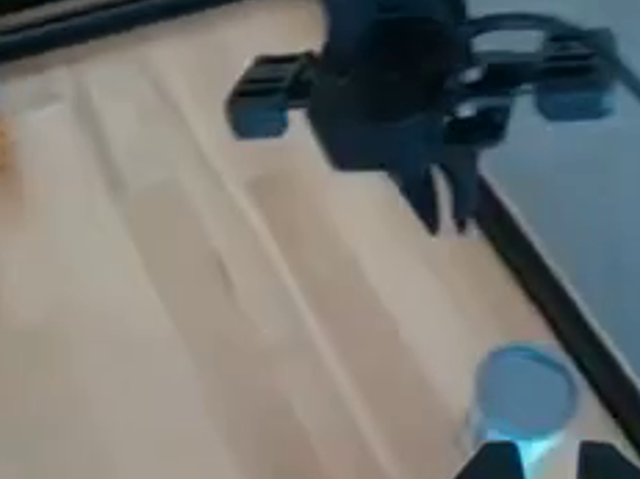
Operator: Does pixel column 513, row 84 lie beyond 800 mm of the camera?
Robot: No.
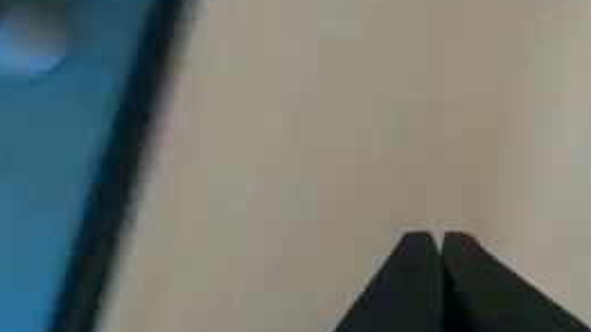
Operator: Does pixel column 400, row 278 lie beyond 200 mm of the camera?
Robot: No.
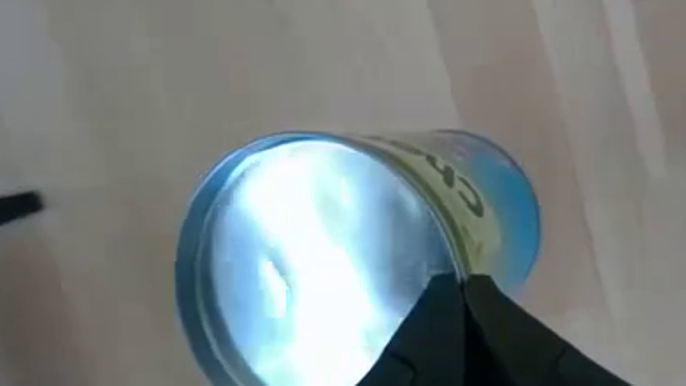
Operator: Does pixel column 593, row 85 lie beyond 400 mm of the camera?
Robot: No.
